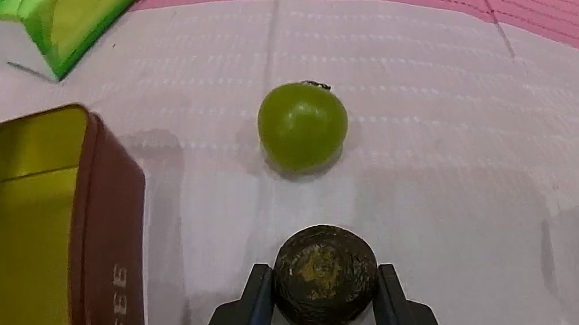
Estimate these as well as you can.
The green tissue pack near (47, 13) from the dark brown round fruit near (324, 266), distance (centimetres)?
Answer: From the green tissue pack near (47, 13) to the dark brown round fruit near (324, 266) it is 21.6 cm.
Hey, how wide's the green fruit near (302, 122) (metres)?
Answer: The breadth of the green fruit near (302, 122) is about 0.036 m.
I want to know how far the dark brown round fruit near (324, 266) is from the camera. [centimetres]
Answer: In camera coordinates, the dark brown round fruit near (324, 266) has a depth of 11.4 cm.
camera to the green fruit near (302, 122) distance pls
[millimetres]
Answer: The depth of the green fruit near (302, 122) is 135 mm.
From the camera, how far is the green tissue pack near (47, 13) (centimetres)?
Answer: The green tissue pack near (47, 13) has a depth from the camera of 14.7 cm.
